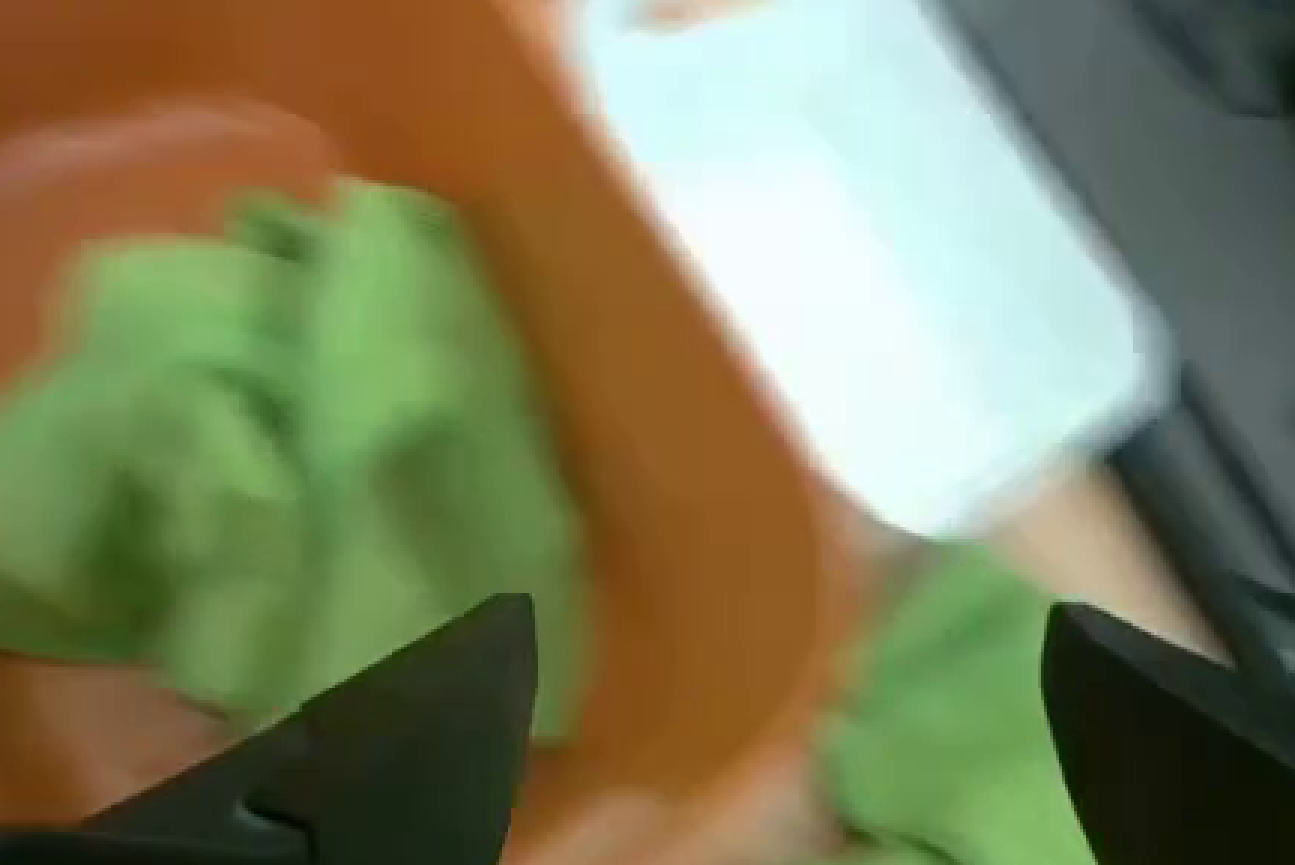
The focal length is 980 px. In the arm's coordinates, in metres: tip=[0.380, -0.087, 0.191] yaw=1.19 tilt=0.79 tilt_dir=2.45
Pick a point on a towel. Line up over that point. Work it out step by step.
Towel: pixel (258, 477)
Going straight down, the gripper lands at: (552, 766)
Gap right in the image: about -0.079 m
Gap up in the image: about 0.055 m
Image right, in the arm's axes = (cos(yaw), sin(yaw)) = (cos(1.19), sin(1.19)) = (0.372, 0.928)
Image up, in the arm's axes = (-sin(yaw), cos(yaw)) = (-0.928, 0.372)
Move = gap right * image right + gap up * image up = -0.079 * (0.372, 0.928) + 0.055 * (-0.928, 0.372) = (-0.080, -0.053) m
Goal = tip + move = (0.380, -0.087) + (-0.080, -0.053) = (0.300, -0.140) m
Length of the move = sqrt((-0.080)^2 + (-0.053)^2) = 0.096 m
Lined up already (within 0.02 m)? 0.096 >= 0.02, so no
